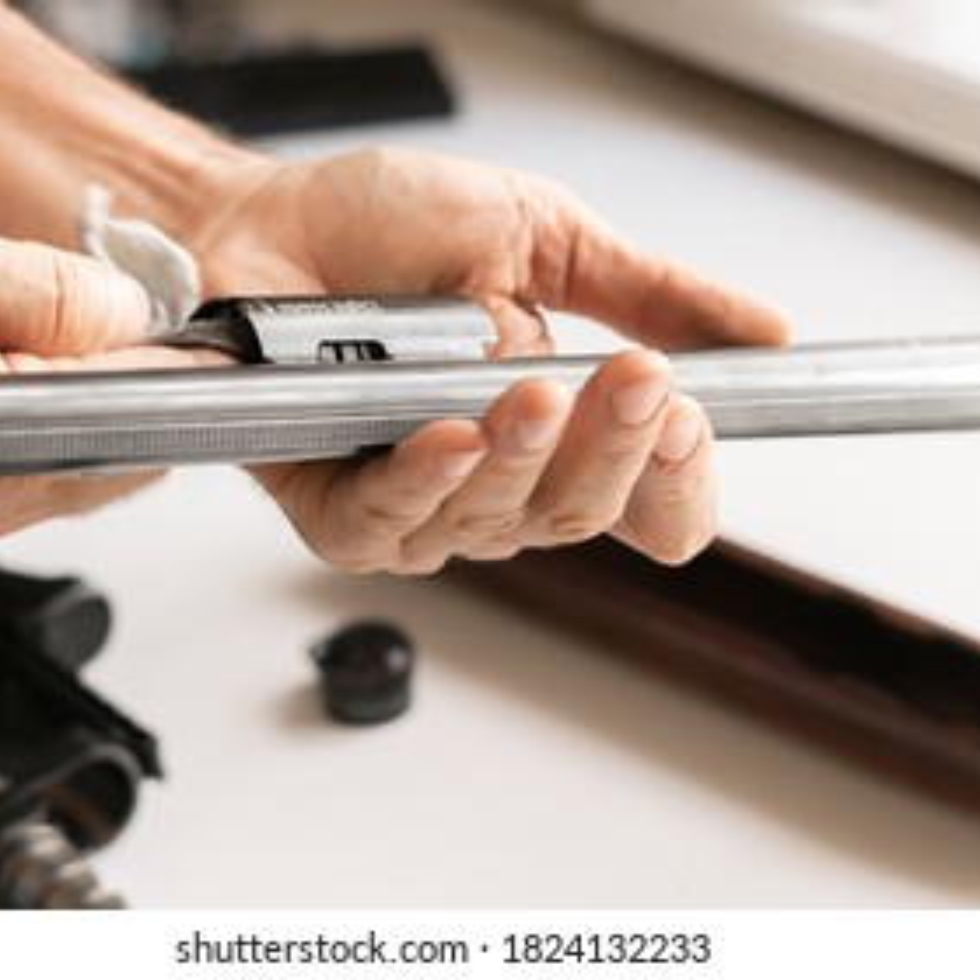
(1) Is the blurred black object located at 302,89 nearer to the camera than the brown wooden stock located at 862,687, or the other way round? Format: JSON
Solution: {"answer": "brown wooden stock"}
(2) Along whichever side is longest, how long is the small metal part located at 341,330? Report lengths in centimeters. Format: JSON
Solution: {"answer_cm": 8.5}
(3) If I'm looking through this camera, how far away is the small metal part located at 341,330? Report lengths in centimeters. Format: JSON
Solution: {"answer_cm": 92.1}
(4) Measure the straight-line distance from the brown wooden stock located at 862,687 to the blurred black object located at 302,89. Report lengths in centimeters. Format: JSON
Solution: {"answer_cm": 49.5}
